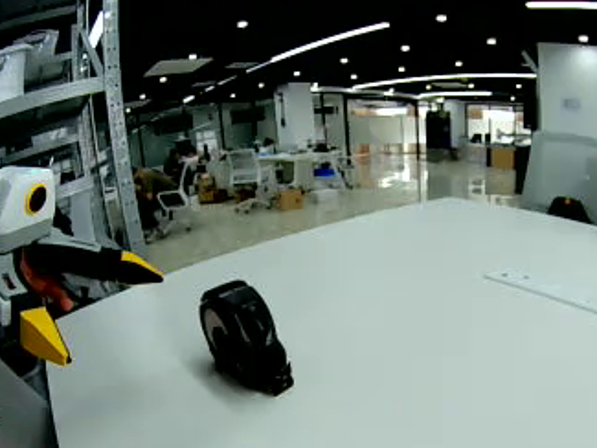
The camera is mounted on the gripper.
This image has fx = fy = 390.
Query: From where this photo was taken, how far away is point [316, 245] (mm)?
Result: Approximately 715 millimeters.
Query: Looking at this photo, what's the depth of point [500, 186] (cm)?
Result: Depth: 490.6 centimeters.
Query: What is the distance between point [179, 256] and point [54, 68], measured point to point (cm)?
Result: 197.0 centimeters or so.
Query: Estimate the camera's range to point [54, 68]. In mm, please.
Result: Looks like 1997 millimeters.
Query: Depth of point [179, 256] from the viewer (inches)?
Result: That's 132.1 inches.
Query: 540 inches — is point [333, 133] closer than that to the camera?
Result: Yes.
